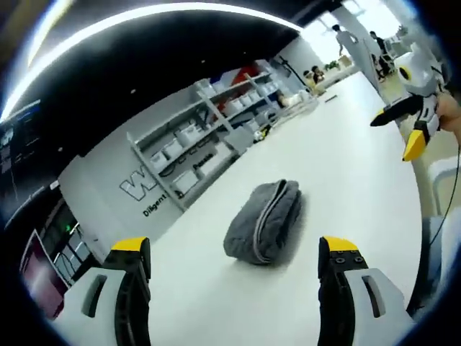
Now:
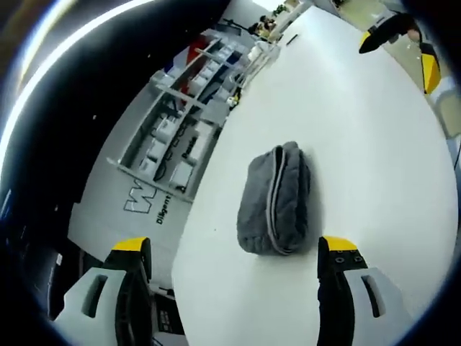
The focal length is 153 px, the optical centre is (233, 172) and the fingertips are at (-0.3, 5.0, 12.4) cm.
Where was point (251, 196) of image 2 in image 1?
[249, 209]
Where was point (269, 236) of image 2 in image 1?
[253, 240]
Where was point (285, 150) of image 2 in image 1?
[288, 184]
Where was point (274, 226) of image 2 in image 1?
[259, 233]
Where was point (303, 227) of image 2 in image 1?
[281, 243]
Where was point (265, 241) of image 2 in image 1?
[248, 244]
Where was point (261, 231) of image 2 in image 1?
[248, 234]
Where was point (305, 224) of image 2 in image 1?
[283, 242]
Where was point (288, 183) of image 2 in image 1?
[281, 206]
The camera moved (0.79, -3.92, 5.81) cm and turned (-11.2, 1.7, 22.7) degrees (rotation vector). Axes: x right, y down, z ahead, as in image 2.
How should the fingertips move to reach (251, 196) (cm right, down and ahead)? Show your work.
In image 1: (249, 209)
Lens distortion: small
With the camera's turn undone = (249, 209) rotated by (11.2, -1.7, -22.7) degrees = (251, 171)
Shift in y = 171 − 196 = -25 px
Pixels from centre = 171 − 172 = -1 px
Depth = (focal length × move down − pixels from centre × move ahead) / shift = (153 × (-3.92) − (-1) × 5.81) / (-25) = (-599.76 − (-5.81)) / (-25) = -593.95 / (-25) = 23.8 cm
Right of the camera = (x − centre x) × depth / focal length = (251 − 233) × 23.8 / 153 = 2.8 cm
Down from the camera = (y − centre y) × depth / focal length = (196 − 172) × 23.8 / 153 = 3.7 cm
Offset = (right, down, depth) − fingertips = (2.8, 3.7, 23.8) − (-0.3, 5.0, 12.4) = (3.1, -1.3, 11.4) cm
Between the fingers? no
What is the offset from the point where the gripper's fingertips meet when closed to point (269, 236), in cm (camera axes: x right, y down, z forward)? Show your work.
In image 1: (253, 240)
Lens distortion: small
With the camera's turn undone = (253, 240) rotated by (11.2, -1.7, -22.7) degrees = (265, 196)
Shift in y = 196 − 236 = -40 px
Pixels from centre = 196 − 172 = 24 px
Depth = (focal length × move down − pixels from centre × move ahead) / shift = (153 × (-3.92) − 24 × 5.81) / (-40) = (-599.76 − 139.44) / (-40) = -739.2 / (-40) = 18.5 cm
Right of the camera ≈ 4.8 cm
Down from the camera ≈ 8.5 cm
Offset = (right, down, depth) − fingertips = (4.8, 8.5, 18.5) − (-0.3, 5.0, 12.4) = (5.1, 3.5, 6.1) cm
Between the fingers? no
